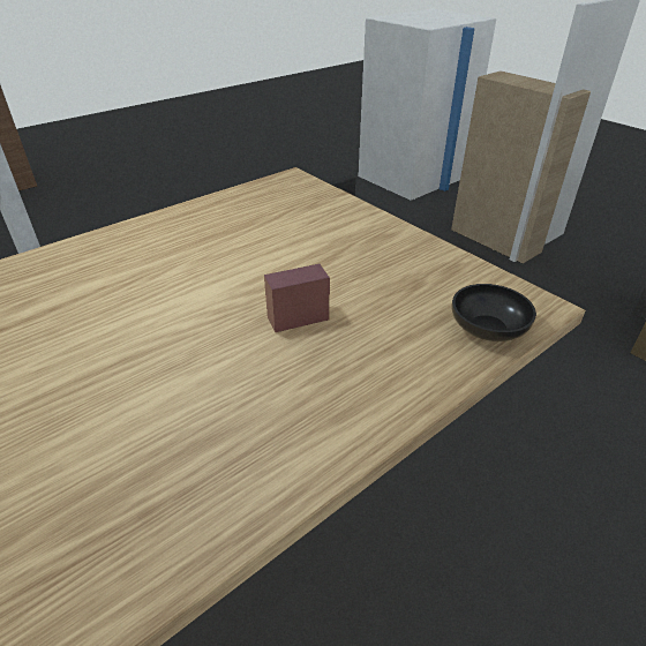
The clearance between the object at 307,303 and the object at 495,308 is 19 centimetres.
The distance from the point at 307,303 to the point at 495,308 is 30 centimetres.
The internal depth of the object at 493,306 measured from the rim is 4 centimetres.
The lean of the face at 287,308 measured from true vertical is 0°.
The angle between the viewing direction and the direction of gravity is 51°.
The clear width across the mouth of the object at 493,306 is 11 centimetres.
